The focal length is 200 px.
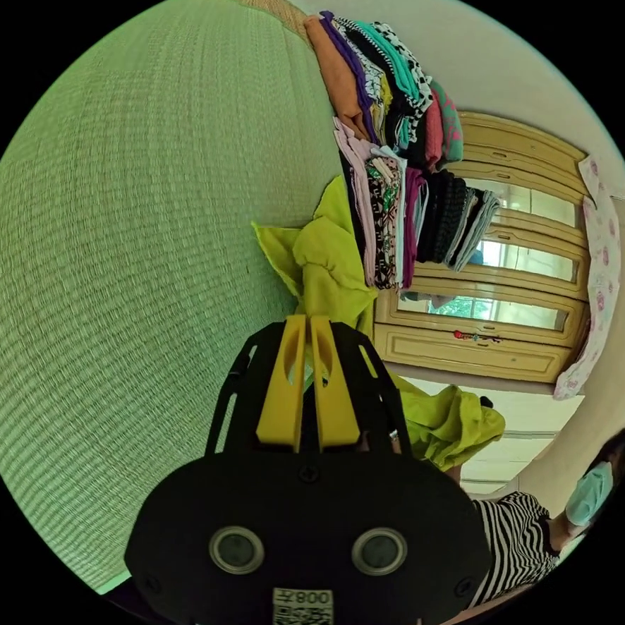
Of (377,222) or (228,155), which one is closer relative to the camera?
(228,155)

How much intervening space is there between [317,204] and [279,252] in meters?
0.195

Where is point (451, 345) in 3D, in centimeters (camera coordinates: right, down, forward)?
(135.9, 30.3, 165.0)

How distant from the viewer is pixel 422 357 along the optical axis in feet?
6.151

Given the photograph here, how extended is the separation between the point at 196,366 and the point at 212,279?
0.098 m

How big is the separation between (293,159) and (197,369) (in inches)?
14.88

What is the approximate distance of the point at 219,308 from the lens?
215 mm

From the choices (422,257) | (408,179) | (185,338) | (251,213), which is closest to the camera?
(185,338)

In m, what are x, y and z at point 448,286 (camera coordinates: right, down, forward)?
(1.181, -0.242, 1.490)

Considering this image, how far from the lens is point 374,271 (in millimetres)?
668

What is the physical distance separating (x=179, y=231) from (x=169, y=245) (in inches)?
0.73

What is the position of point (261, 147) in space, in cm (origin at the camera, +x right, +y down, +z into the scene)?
(-7.5, -24.9, 23.3)

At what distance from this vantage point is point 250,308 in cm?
26.0

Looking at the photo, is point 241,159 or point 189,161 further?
point 241,159

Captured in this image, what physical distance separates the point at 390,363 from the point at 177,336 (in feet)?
7.441

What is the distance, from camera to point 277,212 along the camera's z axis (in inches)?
11.33

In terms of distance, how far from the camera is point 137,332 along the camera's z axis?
13.5 cm

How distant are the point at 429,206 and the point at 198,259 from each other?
3.961 ft

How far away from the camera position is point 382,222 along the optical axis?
23.29 inches

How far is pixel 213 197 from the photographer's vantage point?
0.616 feet

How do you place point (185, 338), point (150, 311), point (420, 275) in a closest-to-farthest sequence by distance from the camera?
1. point (150, 311)
2. point (185, 338)
3. point (420, 275)

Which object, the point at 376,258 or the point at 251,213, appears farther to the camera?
the point at 376,258

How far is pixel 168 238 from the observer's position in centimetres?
15.3
